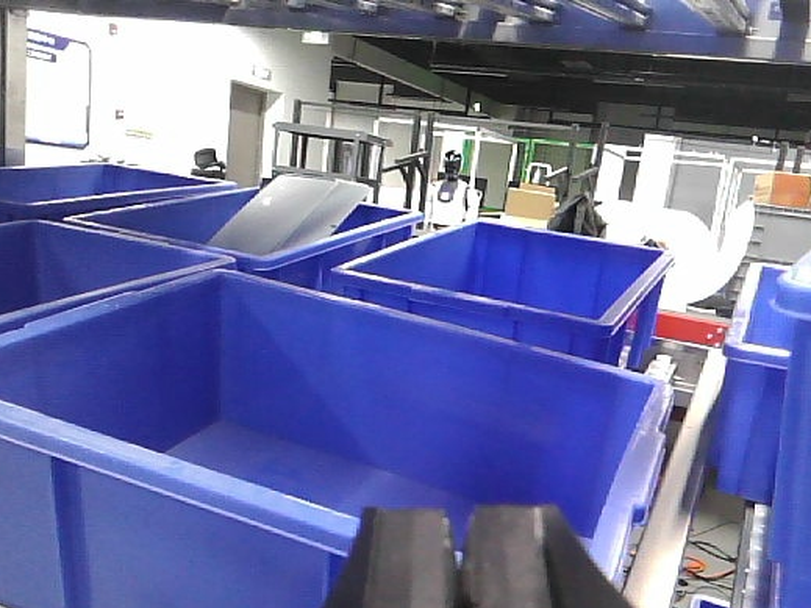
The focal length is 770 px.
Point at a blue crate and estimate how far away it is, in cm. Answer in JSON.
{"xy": [563, 293], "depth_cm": 120.3}
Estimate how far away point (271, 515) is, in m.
0.398
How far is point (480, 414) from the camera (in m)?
0.707
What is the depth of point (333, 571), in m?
0.410
